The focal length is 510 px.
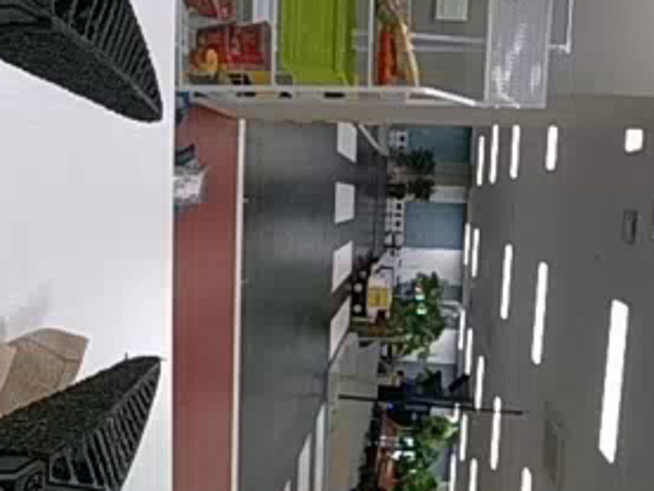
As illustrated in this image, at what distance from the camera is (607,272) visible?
4180mm

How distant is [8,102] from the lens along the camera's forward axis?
343mm

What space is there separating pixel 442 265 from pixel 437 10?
27.720 feet

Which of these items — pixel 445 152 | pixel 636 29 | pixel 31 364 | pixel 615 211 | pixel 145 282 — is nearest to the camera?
pixel 31 364

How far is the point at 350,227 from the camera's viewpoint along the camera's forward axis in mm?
8324

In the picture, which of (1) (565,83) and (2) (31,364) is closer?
(2) (31,364)

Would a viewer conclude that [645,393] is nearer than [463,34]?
No

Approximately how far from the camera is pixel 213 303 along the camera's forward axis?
289.3cm

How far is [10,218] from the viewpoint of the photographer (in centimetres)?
35.2

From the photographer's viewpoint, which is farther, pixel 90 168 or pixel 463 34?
pixel 463 34

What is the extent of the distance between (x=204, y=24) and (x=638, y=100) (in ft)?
5.463

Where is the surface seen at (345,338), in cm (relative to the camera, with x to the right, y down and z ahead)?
(31.7, 149.6, 824.5)

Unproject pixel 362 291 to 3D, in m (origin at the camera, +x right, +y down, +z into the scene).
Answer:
(0.660, 0.835, 9.326)

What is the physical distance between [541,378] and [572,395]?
1.229 meters

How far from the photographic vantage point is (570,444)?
4.956 meters

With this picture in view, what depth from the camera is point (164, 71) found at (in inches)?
20.78

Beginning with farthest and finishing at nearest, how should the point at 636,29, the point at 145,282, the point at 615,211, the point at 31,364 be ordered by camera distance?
the point at 615,211, the point at 636,29, the point at 145,282, the point at 31,364

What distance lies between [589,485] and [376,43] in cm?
455.4

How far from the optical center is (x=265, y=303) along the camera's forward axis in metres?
3.869

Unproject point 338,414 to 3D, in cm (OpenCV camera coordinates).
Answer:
(18.0, 240.6, 732.1)

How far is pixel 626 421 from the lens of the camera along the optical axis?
366.5 centimetres

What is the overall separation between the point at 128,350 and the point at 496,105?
4.645 feet

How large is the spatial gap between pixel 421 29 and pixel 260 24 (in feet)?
2.559
